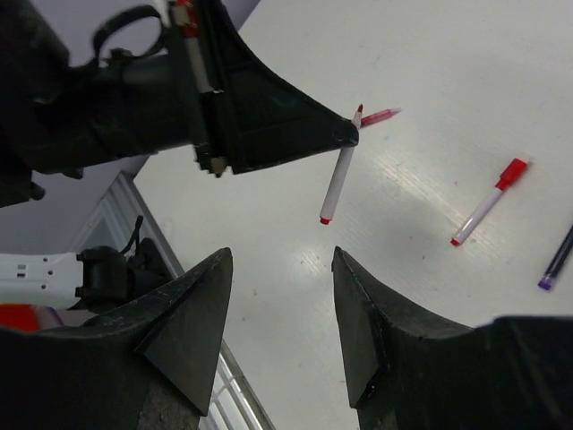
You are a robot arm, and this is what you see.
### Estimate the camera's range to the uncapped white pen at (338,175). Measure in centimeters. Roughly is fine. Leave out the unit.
24

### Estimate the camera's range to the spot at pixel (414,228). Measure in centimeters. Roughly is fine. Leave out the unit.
39

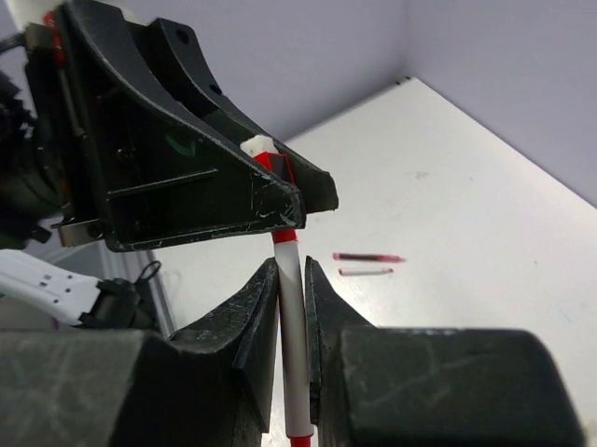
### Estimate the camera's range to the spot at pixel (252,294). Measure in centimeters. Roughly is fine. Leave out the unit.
10

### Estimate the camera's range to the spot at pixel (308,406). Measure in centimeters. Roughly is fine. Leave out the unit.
13

